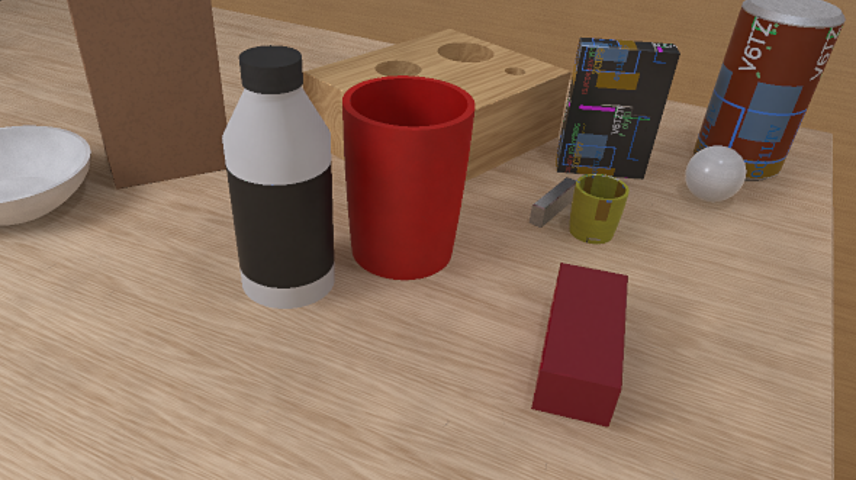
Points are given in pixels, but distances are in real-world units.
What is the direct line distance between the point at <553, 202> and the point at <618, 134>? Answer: roughly 8.9 cm
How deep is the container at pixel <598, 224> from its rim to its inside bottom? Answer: roughly 2.6 cm
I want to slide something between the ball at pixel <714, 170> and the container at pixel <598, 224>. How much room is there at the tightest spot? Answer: roughly 7.2 cm
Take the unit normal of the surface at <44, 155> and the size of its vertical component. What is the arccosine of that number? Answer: roughly 47 deg
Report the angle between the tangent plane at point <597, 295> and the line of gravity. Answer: roughly 90 deg
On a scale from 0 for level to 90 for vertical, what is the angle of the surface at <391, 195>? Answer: roughly 88 deg
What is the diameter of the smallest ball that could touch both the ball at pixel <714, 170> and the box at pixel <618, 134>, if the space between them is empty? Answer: roughly 2.7 cm
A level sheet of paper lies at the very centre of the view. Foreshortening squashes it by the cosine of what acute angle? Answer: roughly 56 deg
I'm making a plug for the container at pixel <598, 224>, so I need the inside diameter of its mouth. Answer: roughly 3.0 cm
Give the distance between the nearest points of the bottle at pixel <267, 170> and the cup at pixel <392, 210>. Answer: roughly 1.2 cm
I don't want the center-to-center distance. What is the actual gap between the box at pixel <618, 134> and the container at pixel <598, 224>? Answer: roughly 6.3 cm
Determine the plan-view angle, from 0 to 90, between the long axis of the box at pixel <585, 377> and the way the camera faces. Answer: roughly 12 deg
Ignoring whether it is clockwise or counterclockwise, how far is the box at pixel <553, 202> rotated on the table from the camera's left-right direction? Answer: roughly 54 deg
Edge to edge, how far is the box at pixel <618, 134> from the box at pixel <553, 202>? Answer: roughly 3.4 cm
